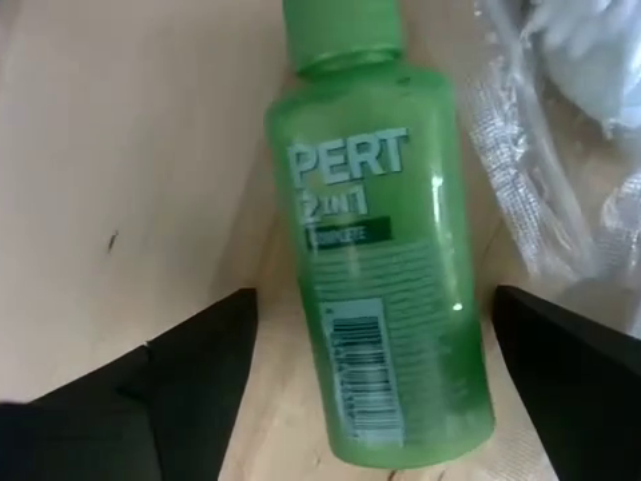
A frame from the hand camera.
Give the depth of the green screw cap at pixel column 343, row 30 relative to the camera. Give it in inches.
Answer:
That's 3.0 in.
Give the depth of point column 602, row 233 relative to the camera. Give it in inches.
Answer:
That's 3.7 in.
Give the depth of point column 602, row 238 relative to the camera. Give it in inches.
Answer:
That's 3.7 in.
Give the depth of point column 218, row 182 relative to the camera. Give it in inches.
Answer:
That's 4.1 in.
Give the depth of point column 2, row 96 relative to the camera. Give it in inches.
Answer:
That's 4.0 in.
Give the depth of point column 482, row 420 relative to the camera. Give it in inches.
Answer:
That's 3.4 in.
